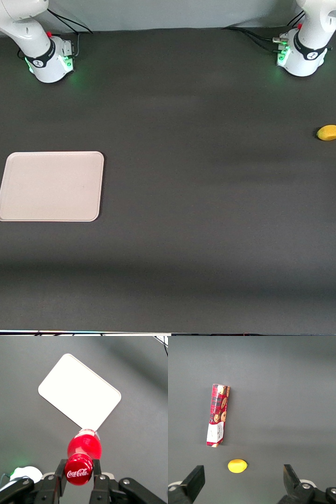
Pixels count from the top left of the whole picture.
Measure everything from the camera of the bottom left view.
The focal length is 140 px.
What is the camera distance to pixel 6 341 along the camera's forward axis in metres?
0.71

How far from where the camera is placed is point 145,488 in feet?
0.30

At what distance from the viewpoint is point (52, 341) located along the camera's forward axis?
2.306ft

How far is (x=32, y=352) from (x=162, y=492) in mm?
986

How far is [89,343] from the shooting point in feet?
2.28

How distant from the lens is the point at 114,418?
695 mm

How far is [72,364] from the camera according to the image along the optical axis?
2.289 feet

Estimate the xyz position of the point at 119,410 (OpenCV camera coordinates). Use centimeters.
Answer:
(18.2, -4.8, 69.3)

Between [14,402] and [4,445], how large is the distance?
23.1 centimetres

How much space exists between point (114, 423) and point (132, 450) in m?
0.17

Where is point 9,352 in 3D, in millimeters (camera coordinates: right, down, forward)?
(-389, -351, 713)

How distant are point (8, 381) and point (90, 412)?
0.46 meters

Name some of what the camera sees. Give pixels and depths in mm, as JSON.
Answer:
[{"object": "cream rectangle", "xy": [78, 393], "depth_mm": 700}]

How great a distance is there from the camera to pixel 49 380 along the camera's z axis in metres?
0.70

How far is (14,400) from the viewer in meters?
0.71
